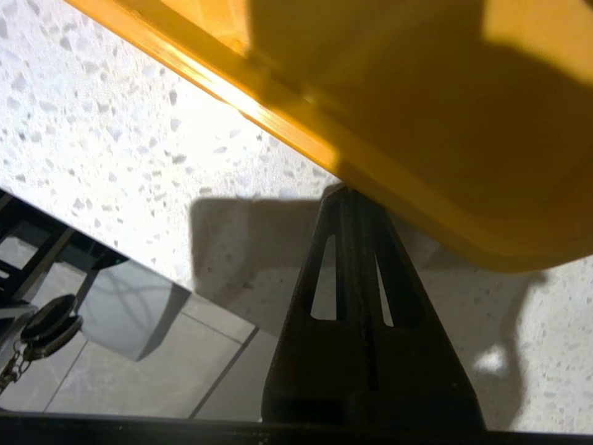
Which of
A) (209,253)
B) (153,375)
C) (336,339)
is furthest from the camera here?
(153,375)

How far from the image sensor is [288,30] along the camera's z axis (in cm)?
11.3

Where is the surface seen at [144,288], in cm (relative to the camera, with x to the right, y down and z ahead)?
(-27.5, 12.0, 73.3)

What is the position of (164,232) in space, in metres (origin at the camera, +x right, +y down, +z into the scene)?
(-0.043, 0.003, 0.131)

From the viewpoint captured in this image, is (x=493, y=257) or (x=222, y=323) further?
(x=222, y=323)

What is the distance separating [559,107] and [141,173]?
0.13m

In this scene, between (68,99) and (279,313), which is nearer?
(68,99)

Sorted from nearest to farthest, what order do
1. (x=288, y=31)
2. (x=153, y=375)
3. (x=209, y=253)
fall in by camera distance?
(x=288, y=31), (x=209, y=253), (x=153, y=375)

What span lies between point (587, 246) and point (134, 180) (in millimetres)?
136

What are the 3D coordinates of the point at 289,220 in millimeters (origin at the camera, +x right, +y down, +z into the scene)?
(-2, -1, 131)

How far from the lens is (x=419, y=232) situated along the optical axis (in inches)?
5.25

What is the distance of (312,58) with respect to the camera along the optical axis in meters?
0.12

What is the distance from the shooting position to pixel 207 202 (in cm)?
12.8

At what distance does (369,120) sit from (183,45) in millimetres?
55

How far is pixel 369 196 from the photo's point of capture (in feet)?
0.38

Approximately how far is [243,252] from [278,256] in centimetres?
1.2

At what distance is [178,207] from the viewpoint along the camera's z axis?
5.05 inches

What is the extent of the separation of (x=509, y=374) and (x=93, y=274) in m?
0.72

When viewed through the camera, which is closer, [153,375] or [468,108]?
[468,108]

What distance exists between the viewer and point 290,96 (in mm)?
117

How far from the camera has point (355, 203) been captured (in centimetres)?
12.1

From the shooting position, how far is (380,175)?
4.52 inches

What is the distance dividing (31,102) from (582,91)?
0.529 ft
